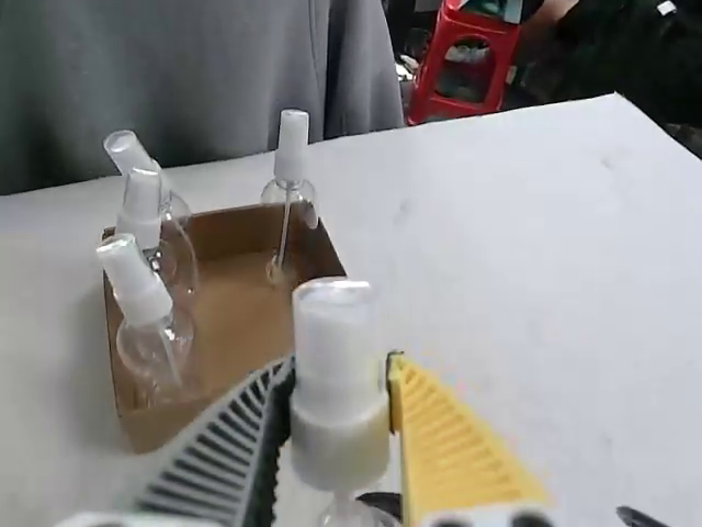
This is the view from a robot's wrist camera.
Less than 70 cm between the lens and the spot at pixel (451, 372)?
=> yes
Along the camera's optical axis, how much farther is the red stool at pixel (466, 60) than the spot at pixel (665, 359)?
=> 124.6 cm
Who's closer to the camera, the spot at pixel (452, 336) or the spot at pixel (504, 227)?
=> the spot at pixel (452, 336)
